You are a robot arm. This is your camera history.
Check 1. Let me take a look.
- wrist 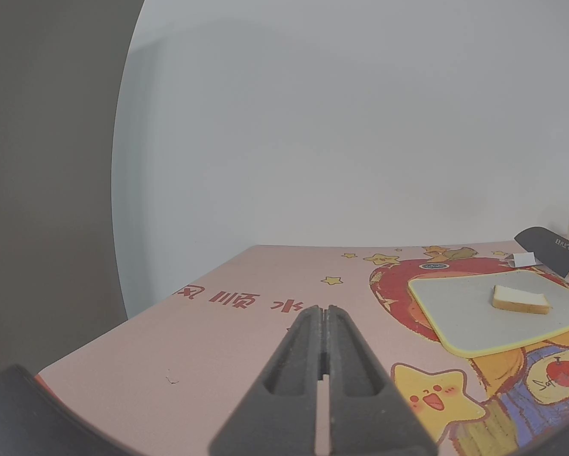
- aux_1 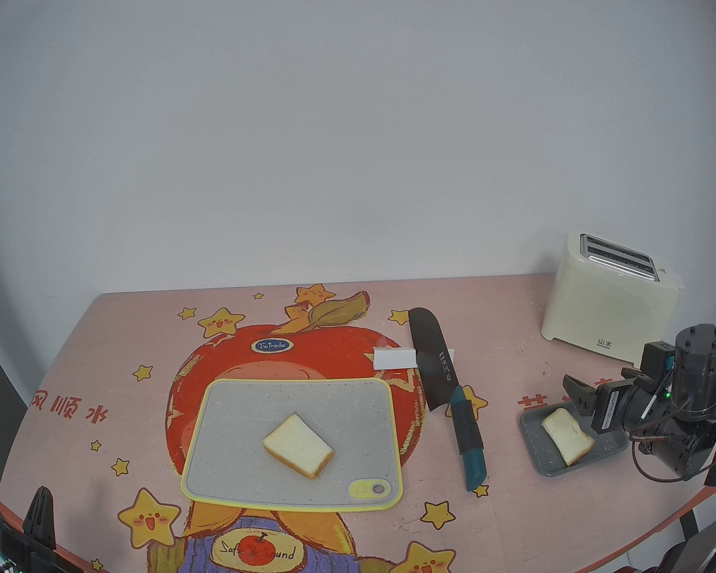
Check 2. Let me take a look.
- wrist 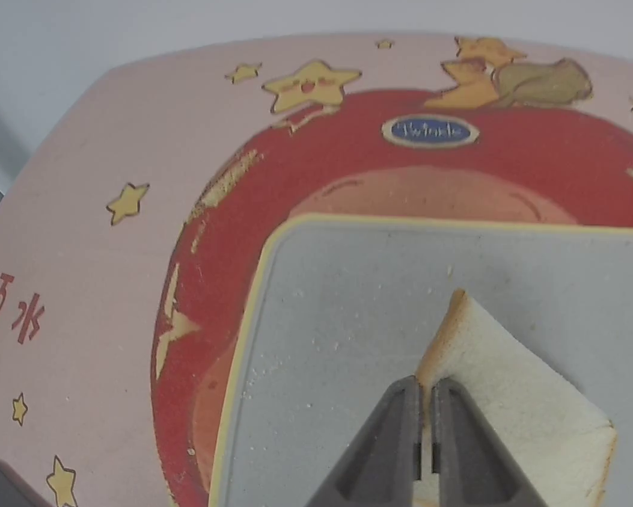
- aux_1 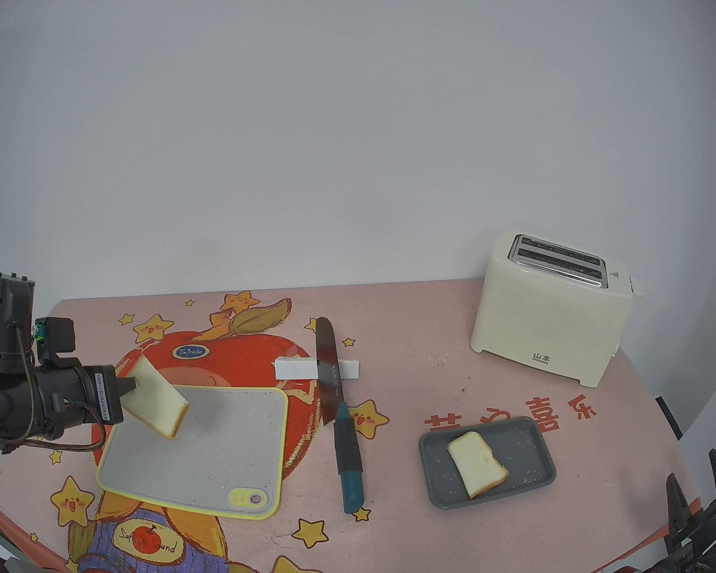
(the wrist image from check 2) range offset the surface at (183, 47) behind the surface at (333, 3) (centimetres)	6.4
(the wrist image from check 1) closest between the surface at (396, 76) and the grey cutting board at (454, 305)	grey cutting board at (454, 305)
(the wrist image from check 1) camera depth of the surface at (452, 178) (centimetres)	51.7
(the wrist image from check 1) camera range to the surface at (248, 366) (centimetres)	20.0
